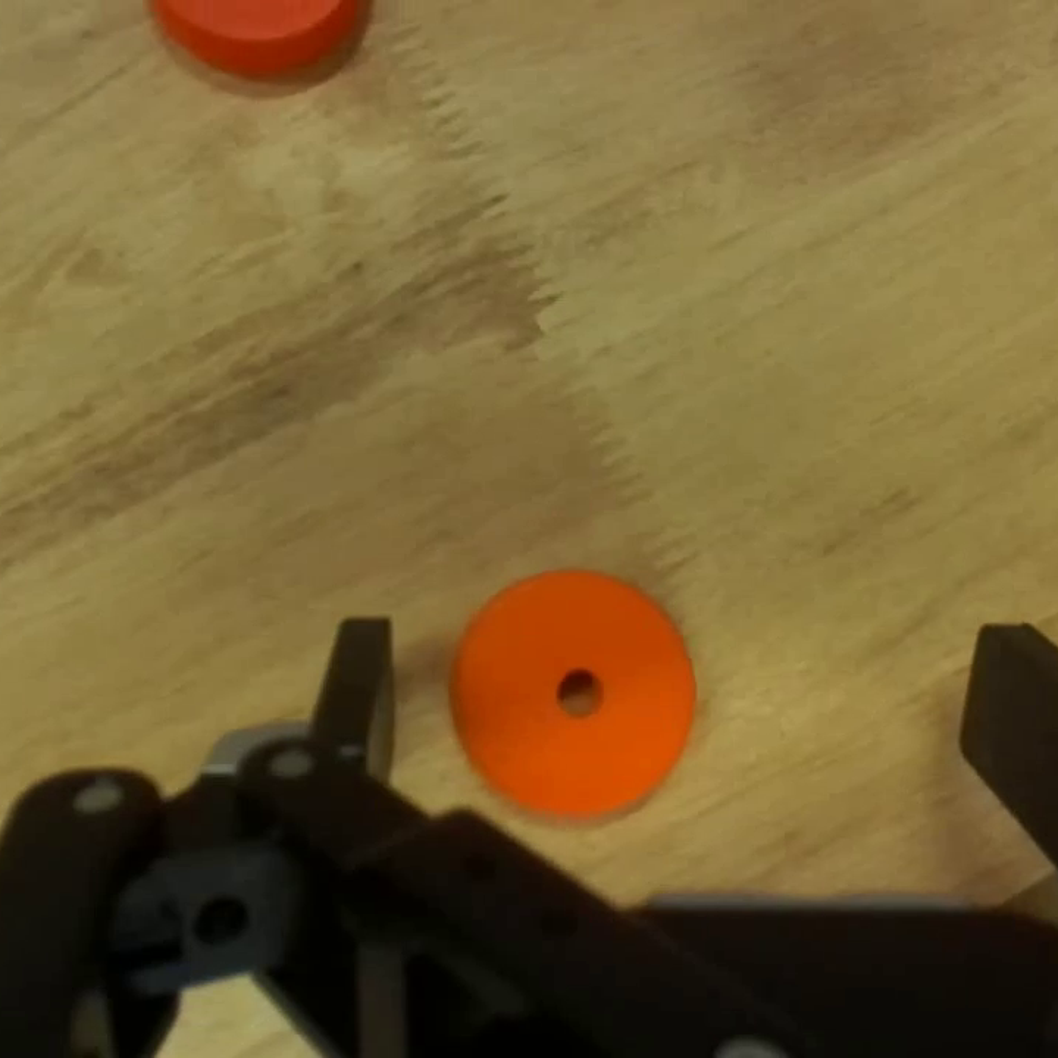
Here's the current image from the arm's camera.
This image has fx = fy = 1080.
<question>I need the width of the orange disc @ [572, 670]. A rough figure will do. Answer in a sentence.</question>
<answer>A grasp on the orange disc @ [572, 670] requires a jaw opening of about 37 millimeters.</answer>
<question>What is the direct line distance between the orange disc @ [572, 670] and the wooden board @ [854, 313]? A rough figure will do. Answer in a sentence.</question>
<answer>The straight-line distance between the orange disc @ [572, 670] and the wooden board @ [854, 313] is 77 millimeters.</answer>
